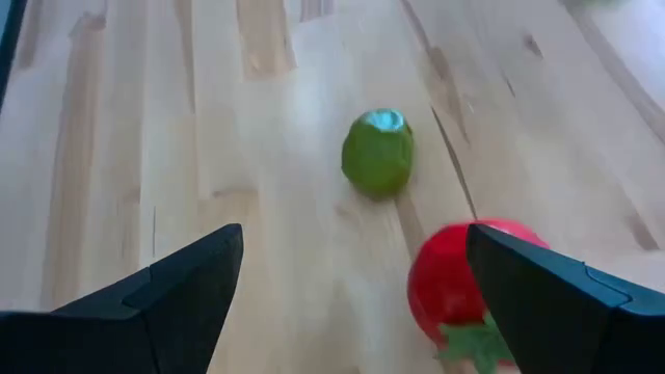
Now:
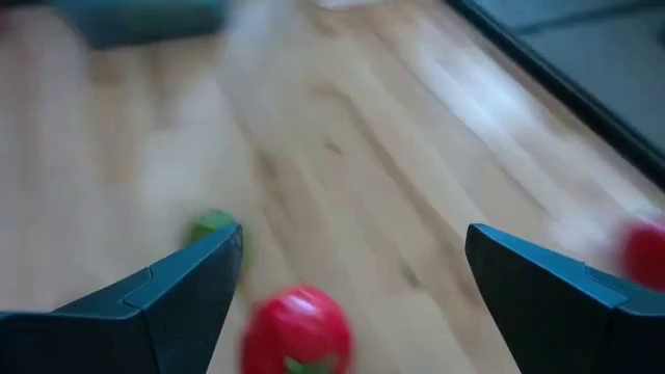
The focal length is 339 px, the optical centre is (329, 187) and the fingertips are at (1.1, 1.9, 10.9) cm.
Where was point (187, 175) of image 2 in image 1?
[343, 72]
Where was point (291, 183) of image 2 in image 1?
[470, 90]
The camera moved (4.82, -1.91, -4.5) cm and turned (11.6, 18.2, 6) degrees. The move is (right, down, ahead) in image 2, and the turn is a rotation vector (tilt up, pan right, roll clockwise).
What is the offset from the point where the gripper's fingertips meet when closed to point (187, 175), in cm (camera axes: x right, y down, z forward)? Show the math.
Same point in image 1: (343, 72)
Lens distortion: small
Without the rotation = (343, 72) rotated by (-11.6, -18.2, -6) degrees = (226, 147)
Disparity in x = 226 - 187 = 39 px
Pixels from centre = 226 - 329 = -103 px
Depth = (focal length · move right - pixels from centre · move ahead) / disparity = (339 · 4.82 - (-103) · (-4.5)) / 39 = (1633.98 - 463.5) / 39 = 1170.48 / 39 = 30.0 cm
Right of the camera = (x - centre x) · depth / focal length = (187 - 329) · 30.0 / 339 = -12.6 cm
Down from the camera = (y - centre y) · depth / focal length = (175 - 187) · 30.0 / 339 = -1.1 cm
From the fingertips = (right, down, depth) - fingertips = (-12.6, -1.1, 30.0) - (1.1, 1.9, 10.9) = (-13.7, -3.0, 19.1) cm
Would closing now pinch that exact spot? no
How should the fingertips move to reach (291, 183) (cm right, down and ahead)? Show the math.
Same point in image 1: (470, 90)
Lens distortion: small
Without the rotation = (470, 90) rotated by (-11.6, -18.2, -6) degrees = (346, 158)
Disparity in x = 346 - 291 = 55 px
Pixels from centre = 346 - 329 = 17 px
Depth = (focal length · move right - pixels from centre · move ahead) / disparity = (339 · 4.82 - 17 · (-4.5)) / 55 = (1633.98 - (-76.5)) / 55 = 1710.48 / 55 = 31.1 cm
Right of the camera = (x - centre x) · depth / focal length = (291 - 329) · 31.1 / 339 = -3.5 cm
Down from the camera = (y - centre y) · depth / focal length = (183 - 187) · 31.1 / 339 = -0.4 cm
From the fingertips = (right, down, depth) - fingertips = (-3.5, -0.4, 31.1) - (1.1, 1.9, 10.9) = (-4.6, -2.3, 20.2) cm
Would closing now pinch that exact spot? no
